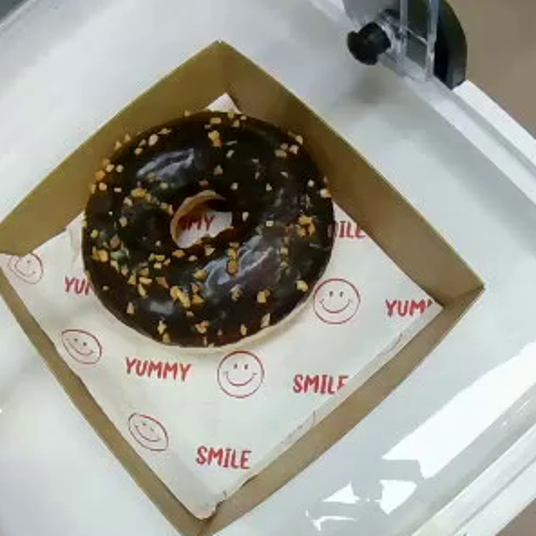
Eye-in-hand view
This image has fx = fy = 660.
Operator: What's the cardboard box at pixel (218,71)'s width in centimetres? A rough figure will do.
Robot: 13
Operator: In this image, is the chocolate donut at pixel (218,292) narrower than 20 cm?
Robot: yep
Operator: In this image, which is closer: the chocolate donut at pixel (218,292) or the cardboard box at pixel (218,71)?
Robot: chocolate donut
